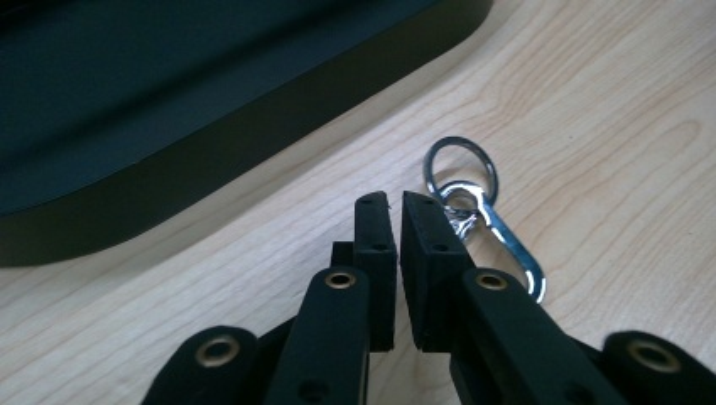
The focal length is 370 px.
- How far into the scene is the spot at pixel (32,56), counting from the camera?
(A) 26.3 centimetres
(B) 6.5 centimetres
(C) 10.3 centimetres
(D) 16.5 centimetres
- (D)
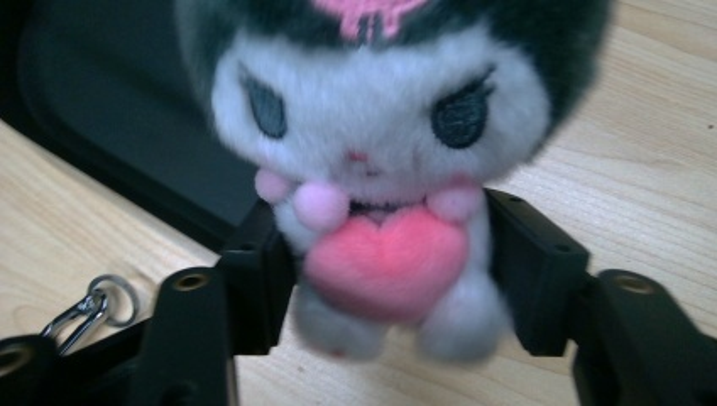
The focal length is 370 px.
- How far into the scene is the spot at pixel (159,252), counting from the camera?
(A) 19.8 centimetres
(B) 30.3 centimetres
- (A)
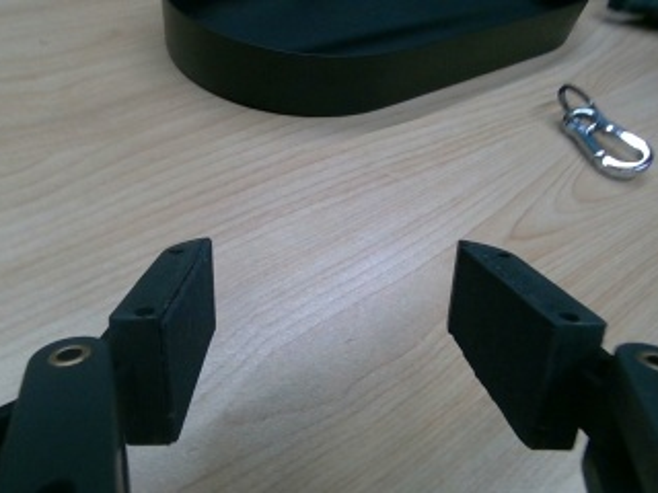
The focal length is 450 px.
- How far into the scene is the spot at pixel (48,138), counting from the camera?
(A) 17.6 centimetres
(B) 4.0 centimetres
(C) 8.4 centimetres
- (A)
